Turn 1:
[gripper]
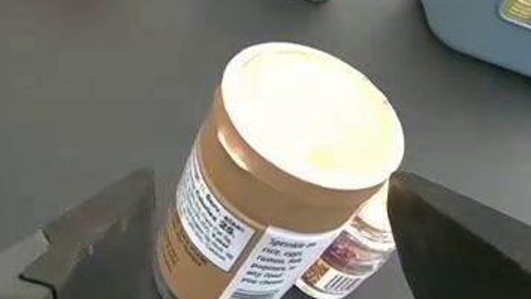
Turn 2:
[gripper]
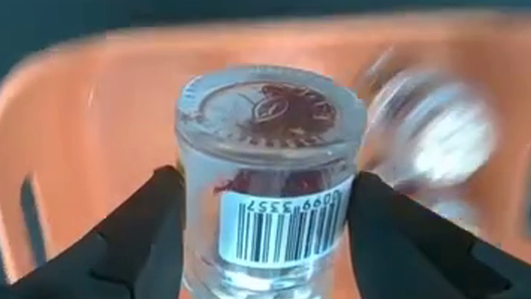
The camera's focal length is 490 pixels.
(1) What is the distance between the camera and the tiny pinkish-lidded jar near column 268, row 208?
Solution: about 87 mm
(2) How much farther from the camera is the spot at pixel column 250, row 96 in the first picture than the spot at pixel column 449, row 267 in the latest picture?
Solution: 67 mm
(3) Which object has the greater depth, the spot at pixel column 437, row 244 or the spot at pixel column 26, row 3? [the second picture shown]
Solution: the spot at pixel column 26, row 3
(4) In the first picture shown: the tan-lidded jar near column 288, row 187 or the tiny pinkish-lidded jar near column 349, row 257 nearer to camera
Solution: the tan-lidded jar
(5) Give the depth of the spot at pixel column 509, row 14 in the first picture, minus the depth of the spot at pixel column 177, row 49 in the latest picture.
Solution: 247 mm
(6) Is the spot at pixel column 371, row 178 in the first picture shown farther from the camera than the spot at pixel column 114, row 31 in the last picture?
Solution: no
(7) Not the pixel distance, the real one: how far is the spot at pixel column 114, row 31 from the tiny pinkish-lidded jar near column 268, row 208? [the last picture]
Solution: about 139 mm
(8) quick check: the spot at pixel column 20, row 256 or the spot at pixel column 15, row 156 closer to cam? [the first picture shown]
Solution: the spot at pixel column 20, row 256
